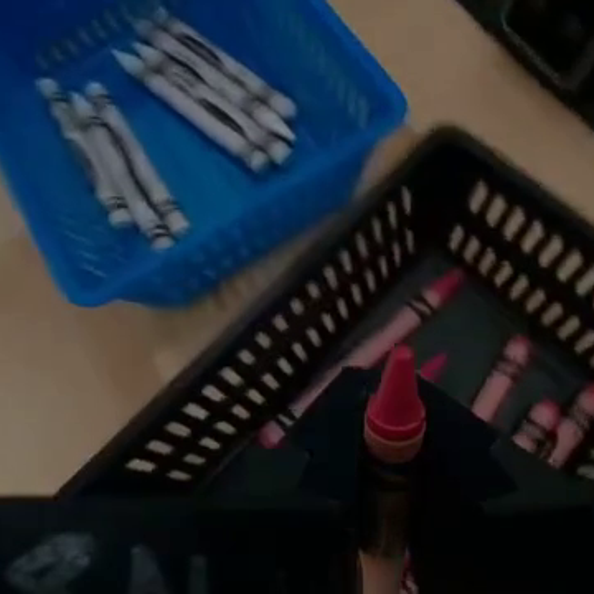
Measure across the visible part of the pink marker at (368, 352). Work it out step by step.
Actual span: about 9.1 cm
Edges: (263, 443), (461, 273)
Apparent span = sqrt((461 - 263)^2 + (443 - 273)^2) = 261 px
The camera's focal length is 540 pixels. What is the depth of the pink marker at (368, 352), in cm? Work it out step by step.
Depth = focal length * actual span / apparent span = 540 * 9.1 / 261 = 18.8 cm
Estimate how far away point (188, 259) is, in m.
0.16
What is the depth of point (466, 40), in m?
0.23
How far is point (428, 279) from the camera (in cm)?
19.6
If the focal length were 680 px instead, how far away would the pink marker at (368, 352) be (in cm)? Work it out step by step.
Depth = focal length * actual span / apparent span = 680 * 9.1 / 261 = 23.7 cm
